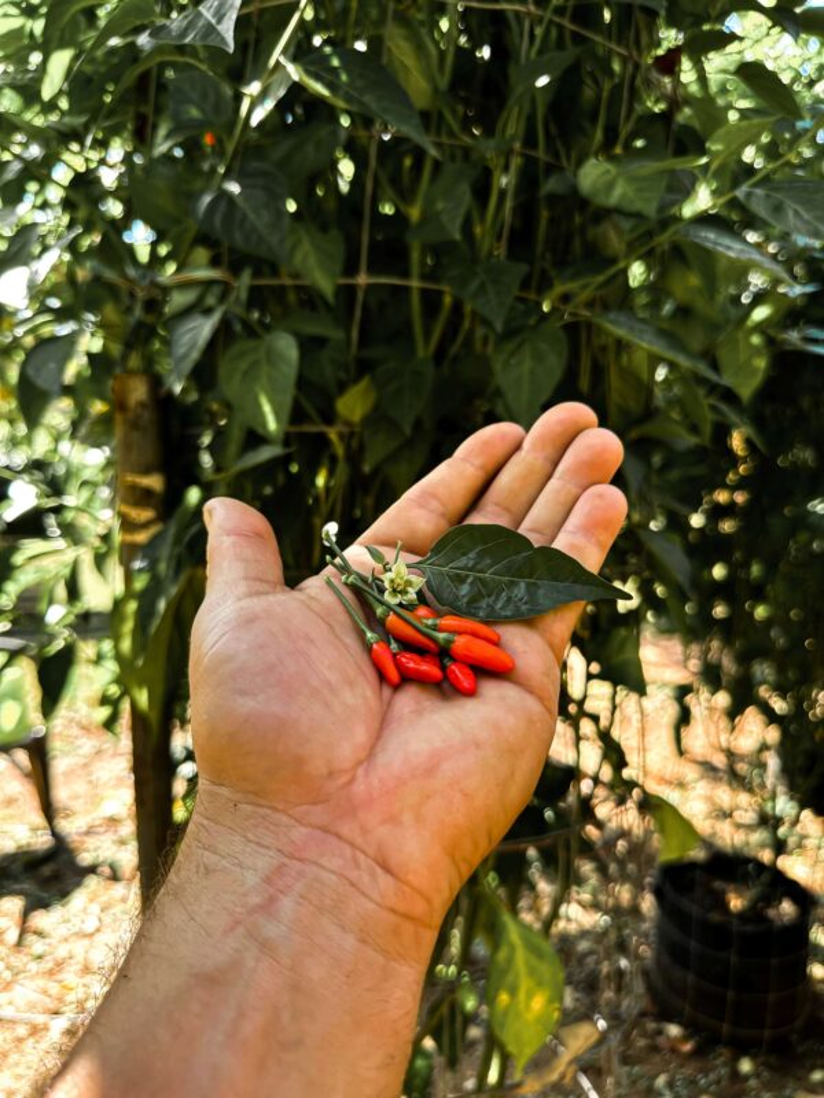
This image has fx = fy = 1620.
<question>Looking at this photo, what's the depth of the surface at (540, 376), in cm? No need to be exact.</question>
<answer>53 cm.</answer>
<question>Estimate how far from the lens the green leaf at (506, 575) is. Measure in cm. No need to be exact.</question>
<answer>53 cm.</answer>
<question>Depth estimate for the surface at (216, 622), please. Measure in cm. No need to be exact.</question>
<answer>51 cm.</answer>
